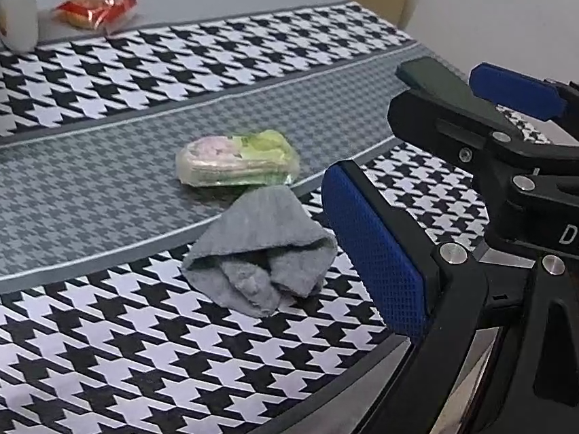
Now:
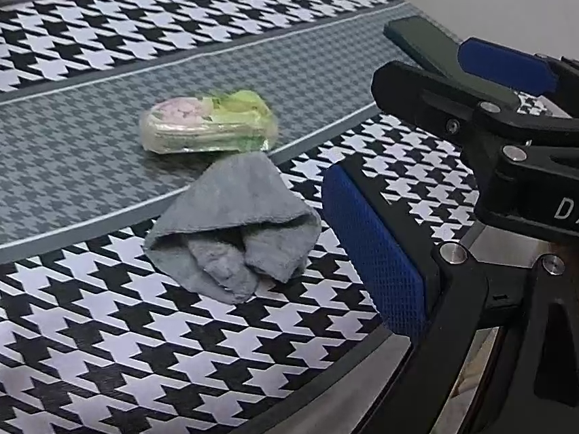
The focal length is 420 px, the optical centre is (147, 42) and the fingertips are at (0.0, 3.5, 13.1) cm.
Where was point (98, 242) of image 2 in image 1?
[139, 263]
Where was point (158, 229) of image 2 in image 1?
[195, 252]
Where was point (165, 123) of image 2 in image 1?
[200, 159]
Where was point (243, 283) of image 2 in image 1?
[269, 299]
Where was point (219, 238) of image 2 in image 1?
[248, 260]
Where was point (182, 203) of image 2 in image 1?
[215, 229]
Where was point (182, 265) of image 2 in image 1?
[215, 284]
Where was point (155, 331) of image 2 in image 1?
[191, 340]
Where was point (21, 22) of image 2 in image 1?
[60, 61]
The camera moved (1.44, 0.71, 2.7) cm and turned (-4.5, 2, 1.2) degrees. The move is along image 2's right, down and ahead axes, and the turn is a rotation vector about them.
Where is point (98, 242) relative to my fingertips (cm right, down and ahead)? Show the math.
In image 1: (139, 263)
Lens distortion: too large to triangulate
Depth by eye: about 18.3 cm
Right of the camera: about -2.4 cm
Down from the camera: about 9.5 cm
From the fingertips = (right, down, depth) - fingertips = (-2.4, 9.5, 18.3) - (0.0, 3.5, 13.1) = (-2.4, 6.0, 5.2) cm
Is that point where the fingertips would close? no
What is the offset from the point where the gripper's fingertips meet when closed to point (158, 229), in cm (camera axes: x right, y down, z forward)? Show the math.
In image 1: (195, 252)
Lens distortion: too large to triangulate
Depth by eye: about 17.1 cm
Right of the camera: about 0.5 cm
Down from the camera: about 8.2 cm
From the fingertips = (right, down, depth) - fingertips = (0.5, 8.2, 17.1) - (0.0, 3.5, 13.1) = (0.5, 4.7, 4.0) cm
Is that point where the fingertips would close? no
